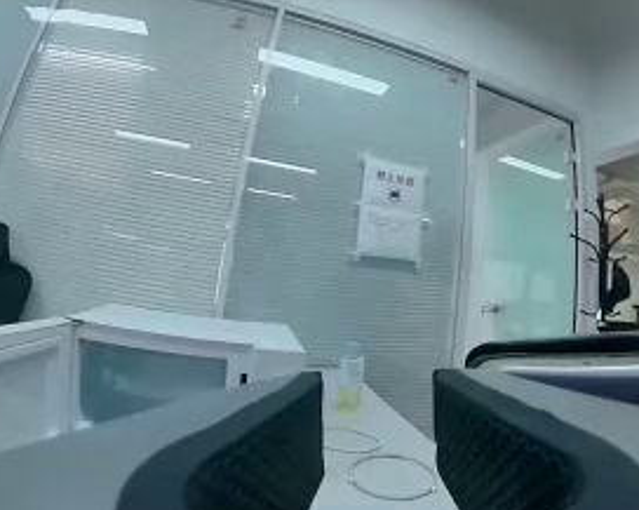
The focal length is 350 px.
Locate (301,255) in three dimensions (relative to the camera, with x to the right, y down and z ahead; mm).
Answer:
(-73, 1, 1463)

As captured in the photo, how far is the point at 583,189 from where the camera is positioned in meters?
1.800

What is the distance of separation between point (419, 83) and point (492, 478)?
1831 millimetres

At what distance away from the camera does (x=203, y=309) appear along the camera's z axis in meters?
1.381

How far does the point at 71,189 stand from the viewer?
1.279 metres

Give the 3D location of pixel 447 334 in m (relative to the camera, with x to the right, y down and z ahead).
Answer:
(0.588, 0.388, 1.589)

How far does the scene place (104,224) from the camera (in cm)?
130.7

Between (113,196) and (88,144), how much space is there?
245 mm

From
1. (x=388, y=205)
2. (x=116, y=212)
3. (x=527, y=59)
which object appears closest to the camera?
(x=116, y=212)

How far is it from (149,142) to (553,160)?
217.0cm

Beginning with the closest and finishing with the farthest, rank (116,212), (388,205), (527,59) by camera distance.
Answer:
1. (116,212)
2. (388,205)
3. (527,59)

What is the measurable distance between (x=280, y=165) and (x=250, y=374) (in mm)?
996

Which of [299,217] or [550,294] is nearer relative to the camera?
[299,217]

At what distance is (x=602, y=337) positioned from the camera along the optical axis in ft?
0.452

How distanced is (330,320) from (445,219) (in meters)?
0.713

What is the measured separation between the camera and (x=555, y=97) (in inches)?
69.70

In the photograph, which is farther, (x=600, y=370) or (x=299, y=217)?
(x=299, y=217)

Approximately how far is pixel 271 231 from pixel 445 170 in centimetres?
87.7

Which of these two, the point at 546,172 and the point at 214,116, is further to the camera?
the point at 546,172

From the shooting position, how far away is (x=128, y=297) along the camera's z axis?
4.344 feet

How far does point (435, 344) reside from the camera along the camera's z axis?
1.577 metres

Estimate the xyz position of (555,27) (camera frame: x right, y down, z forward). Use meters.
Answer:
(1.618, -1.570, 1.802)

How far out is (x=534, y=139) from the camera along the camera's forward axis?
5.841 ft
